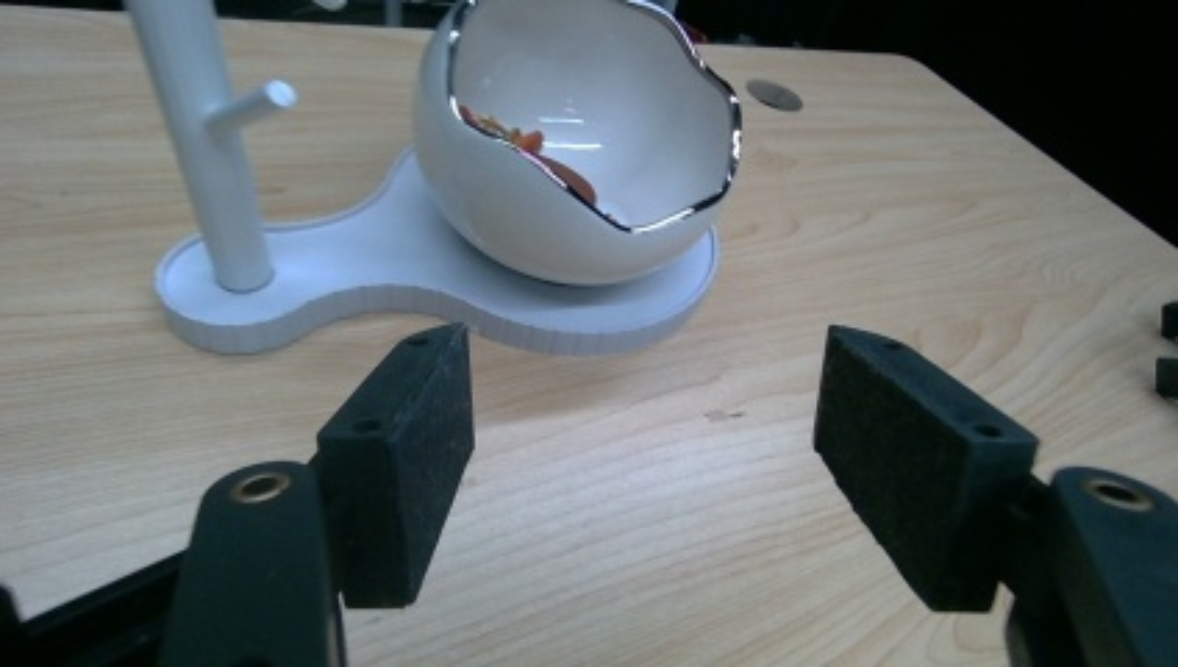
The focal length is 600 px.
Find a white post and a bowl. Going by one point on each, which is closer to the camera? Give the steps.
White post: at (206, 118), depth ≈ 17.7 cm
Bowl: at (579, 115), depth ≈ 29.0 cm
Compare the depths: 17.7 < 29.0
Closer to the camera: white post
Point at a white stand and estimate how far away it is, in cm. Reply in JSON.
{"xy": [256, 282], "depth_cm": 22.8}
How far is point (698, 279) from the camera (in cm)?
29.4
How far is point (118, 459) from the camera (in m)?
0.19
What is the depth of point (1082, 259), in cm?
42.6
